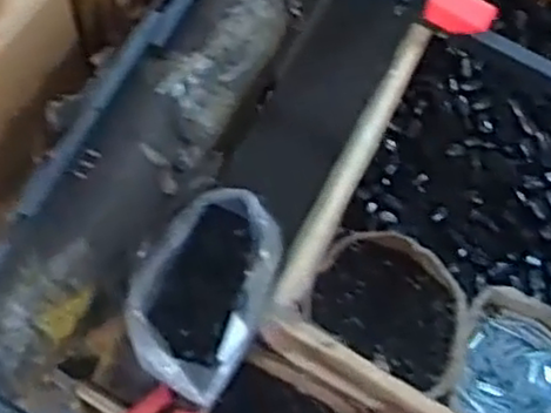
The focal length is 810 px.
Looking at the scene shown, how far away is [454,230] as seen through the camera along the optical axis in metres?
0.92

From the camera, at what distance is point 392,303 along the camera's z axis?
84.9cm

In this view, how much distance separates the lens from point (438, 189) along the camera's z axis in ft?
3.04

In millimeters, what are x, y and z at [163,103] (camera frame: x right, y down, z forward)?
(-101, -94, 724)

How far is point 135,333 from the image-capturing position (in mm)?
783

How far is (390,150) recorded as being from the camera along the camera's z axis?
904 millimetres

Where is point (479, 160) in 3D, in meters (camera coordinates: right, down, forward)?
(0.232, -0.056, 0.933)

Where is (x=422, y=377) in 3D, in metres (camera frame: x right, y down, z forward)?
(0.140, 0.159, 0.814)

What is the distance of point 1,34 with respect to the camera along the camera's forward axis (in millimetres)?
659

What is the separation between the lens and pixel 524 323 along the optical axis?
0.87 meters

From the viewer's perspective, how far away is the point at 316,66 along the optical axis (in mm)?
1079

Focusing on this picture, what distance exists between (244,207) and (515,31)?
38.4 centimetres

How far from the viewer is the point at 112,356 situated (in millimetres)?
924

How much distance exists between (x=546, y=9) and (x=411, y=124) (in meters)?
0.22
